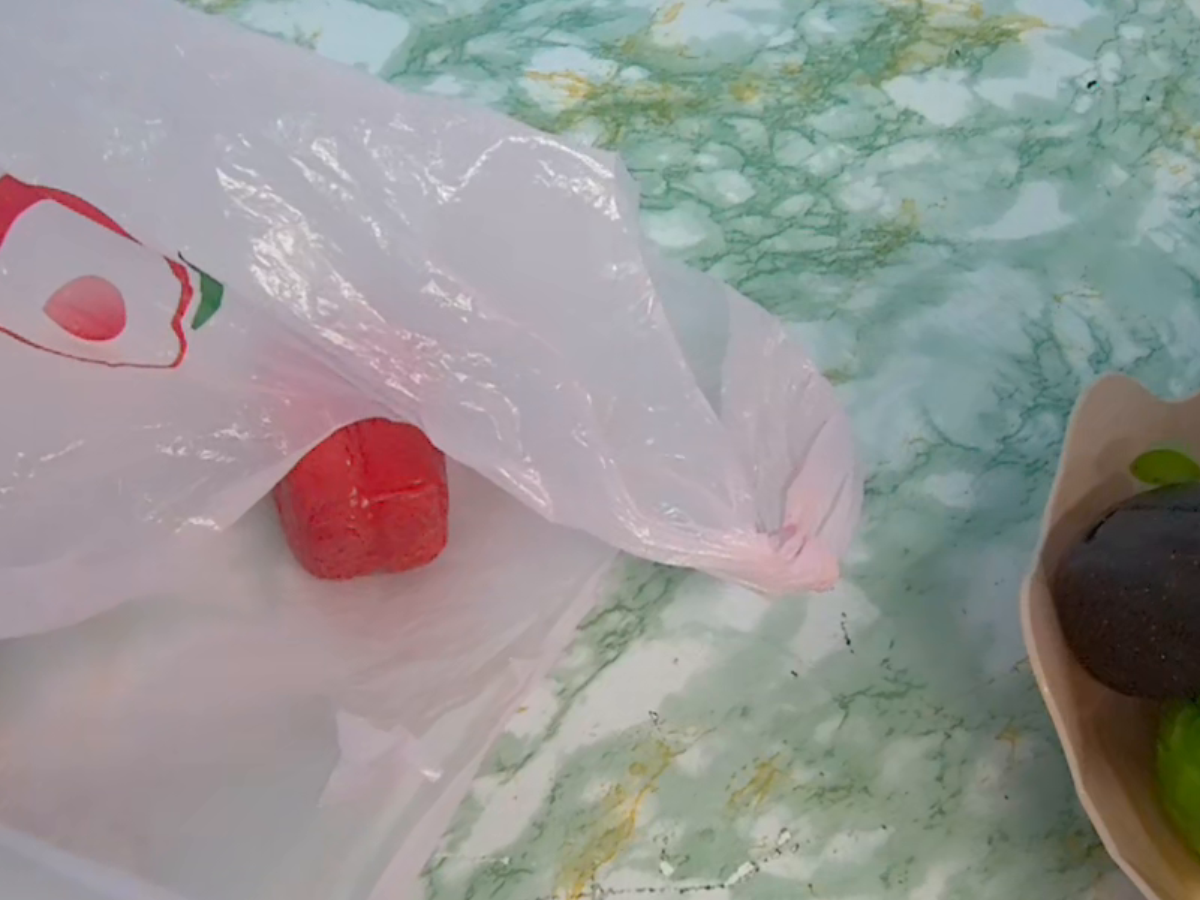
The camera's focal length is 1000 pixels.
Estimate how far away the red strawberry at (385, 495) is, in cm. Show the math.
Real span: about 5.1 cm
Edge pixels: (278, 511), (449, 487)
Apparent span = sqrt((449 - 278)^2 + (511 - 487)^2) = 173 px
Distance from the camera = focal length * real span / apparent span = 1000 * 5.1 / 173 = 29.5 cm
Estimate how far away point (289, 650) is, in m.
0.311
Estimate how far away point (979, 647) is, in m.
0.351
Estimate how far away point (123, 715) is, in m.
0.293
